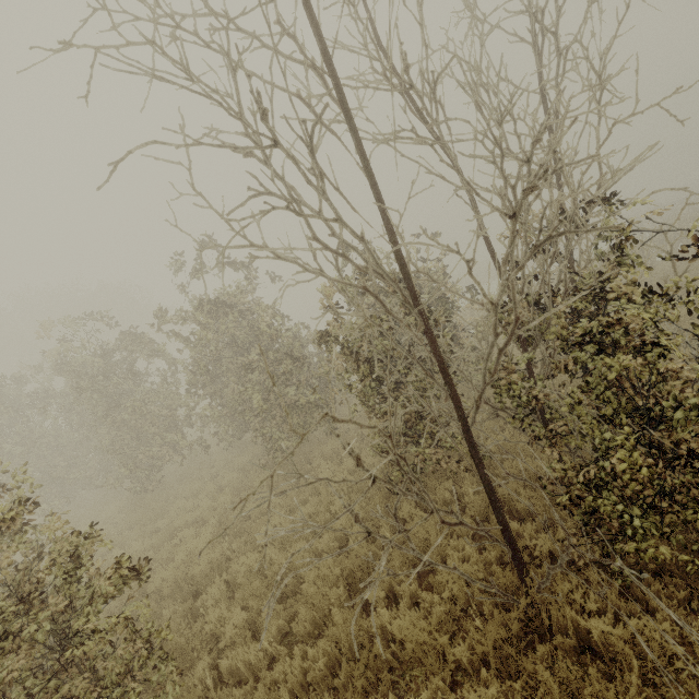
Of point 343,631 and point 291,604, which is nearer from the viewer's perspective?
point 343,631

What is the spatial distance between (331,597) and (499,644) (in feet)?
8.16

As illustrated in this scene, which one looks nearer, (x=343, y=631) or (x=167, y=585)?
(x=343, y=631)

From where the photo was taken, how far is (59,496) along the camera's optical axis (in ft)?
46.4

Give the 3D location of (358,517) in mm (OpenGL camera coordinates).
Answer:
(101, -1827, -3809)

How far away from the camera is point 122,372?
12992 millimetres

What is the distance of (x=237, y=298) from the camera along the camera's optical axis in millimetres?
10109

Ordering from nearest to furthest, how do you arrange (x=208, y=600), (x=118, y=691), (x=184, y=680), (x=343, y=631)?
(x=118, y=691)
(x=343, y=631)
(x=184, y=680)
(x=208, y=600)

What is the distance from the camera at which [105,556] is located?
9.36m

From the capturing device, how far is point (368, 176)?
3598mm

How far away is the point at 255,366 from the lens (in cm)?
1008

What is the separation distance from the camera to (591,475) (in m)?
3.24

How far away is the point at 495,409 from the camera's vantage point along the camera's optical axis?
15.8ft

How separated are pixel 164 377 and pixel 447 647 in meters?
12.2

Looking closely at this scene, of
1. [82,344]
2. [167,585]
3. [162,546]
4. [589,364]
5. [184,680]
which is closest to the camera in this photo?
[589,364]

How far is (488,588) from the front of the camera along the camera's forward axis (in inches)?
159

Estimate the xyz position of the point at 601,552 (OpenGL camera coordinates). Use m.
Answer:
(2.72, -2.19, -3.77)

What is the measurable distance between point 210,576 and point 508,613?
5798mm

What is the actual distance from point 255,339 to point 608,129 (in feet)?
29.4
